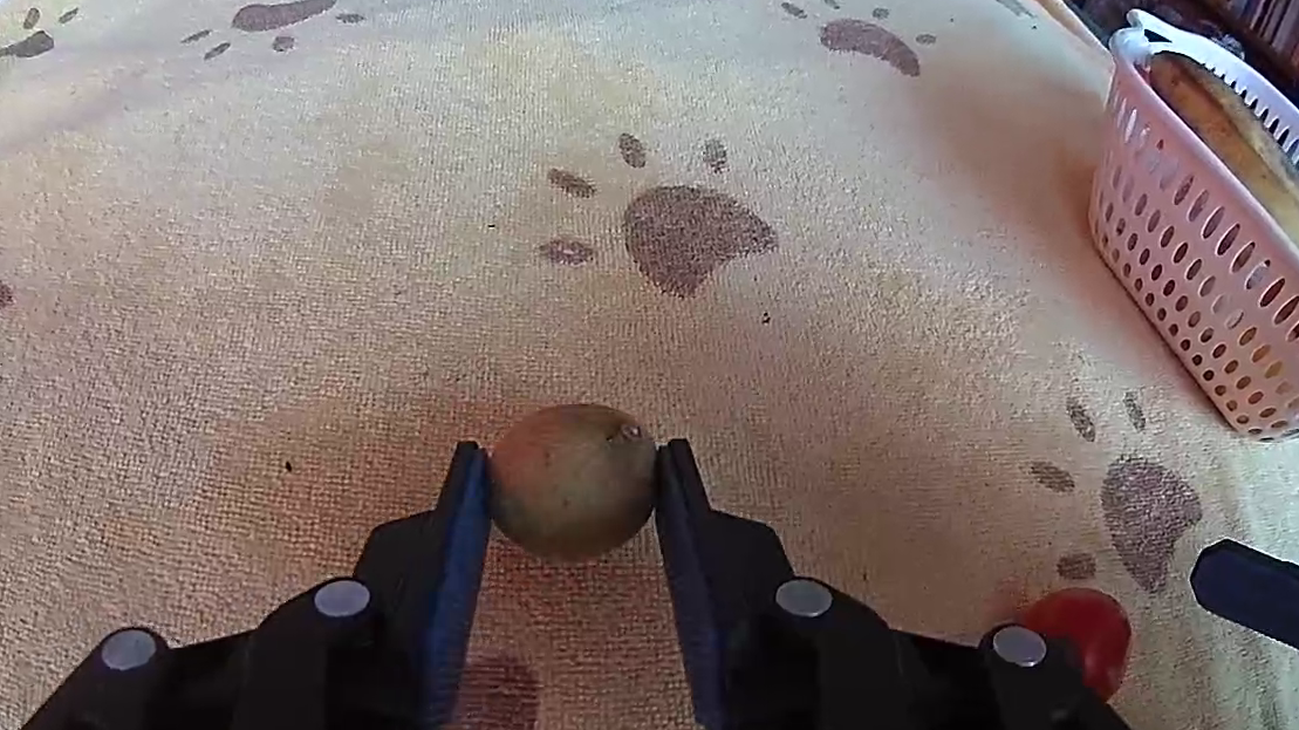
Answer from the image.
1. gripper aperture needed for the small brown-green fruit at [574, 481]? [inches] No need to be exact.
1 in
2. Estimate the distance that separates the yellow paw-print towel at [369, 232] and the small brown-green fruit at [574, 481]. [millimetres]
103 mm
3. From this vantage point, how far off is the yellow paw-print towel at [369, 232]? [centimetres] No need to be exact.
19 cm
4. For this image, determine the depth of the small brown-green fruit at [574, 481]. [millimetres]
109 mm
